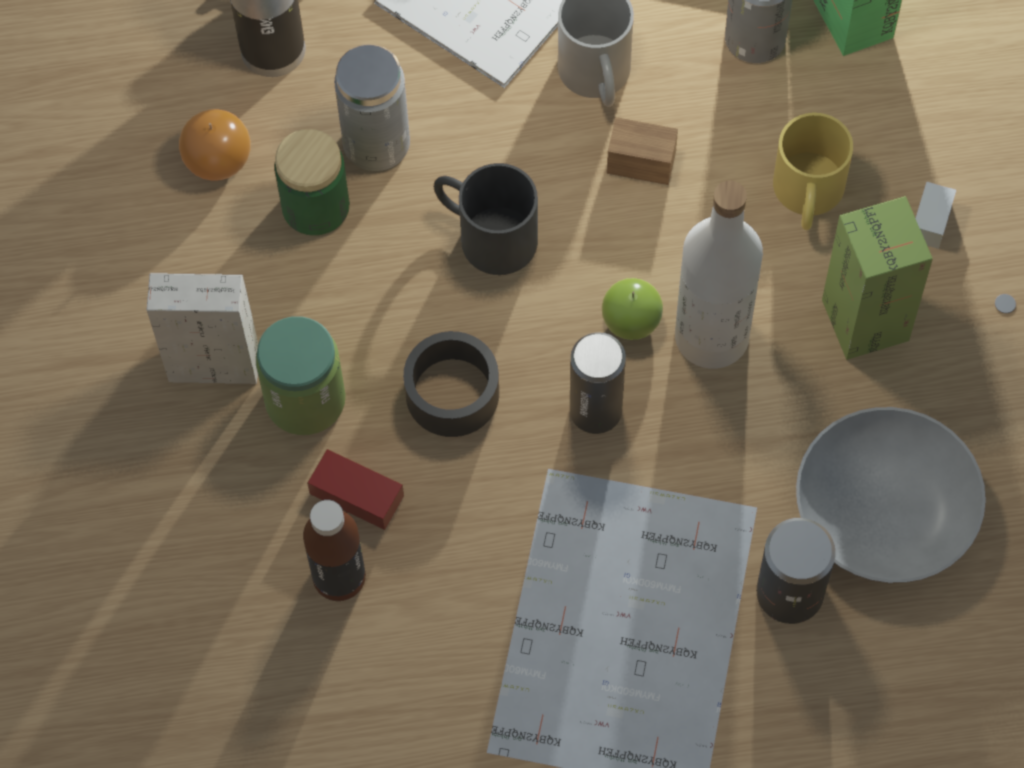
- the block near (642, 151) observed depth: 2.79 m.
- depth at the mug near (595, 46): 2.77 m.
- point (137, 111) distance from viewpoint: 2.87 m.
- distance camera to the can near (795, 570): 2.52 m.
